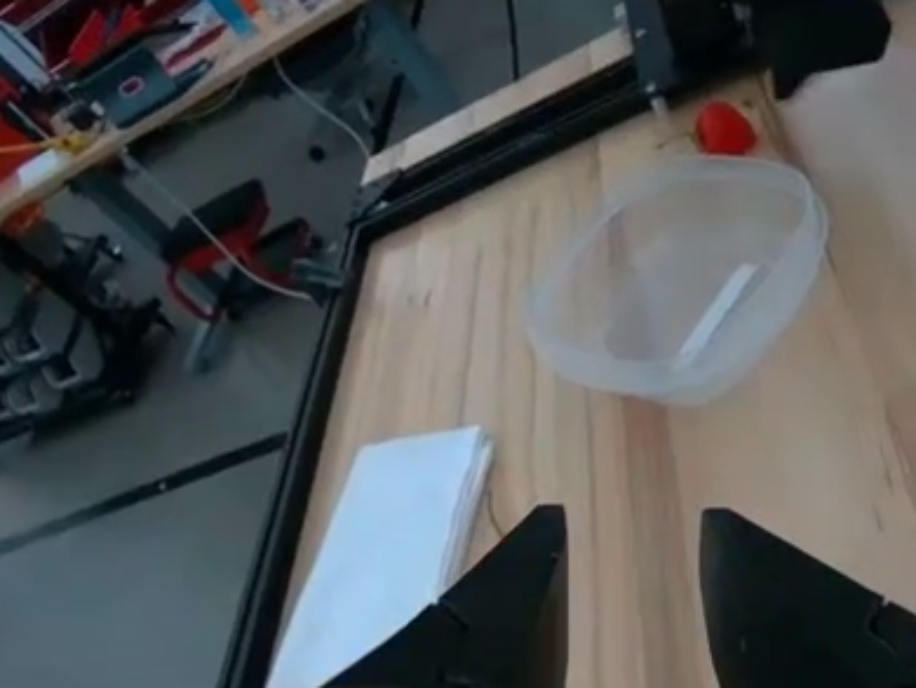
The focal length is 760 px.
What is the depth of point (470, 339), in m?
0.573
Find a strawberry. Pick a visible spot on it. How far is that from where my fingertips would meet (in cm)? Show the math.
Where the fingertips would meet: pixel (634, 548), depth ≈ 11.0 cm
Strawberry: pixel (722, 127), depth ≈ 54.4 cm
Ahead = object depth - fingertip depth = 54.4 - 11.0 = 43.4 cm
Right of the fingertips ≈ 10.3 cm
Down from the fingertips ≈ -22.6 cm
Distance = √(ahead² + right² + down²) = √(43.4² + 10.3² + (-22.6)²) = 50.0 cm
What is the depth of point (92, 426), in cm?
281.5
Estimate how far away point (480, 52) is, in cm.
314.1
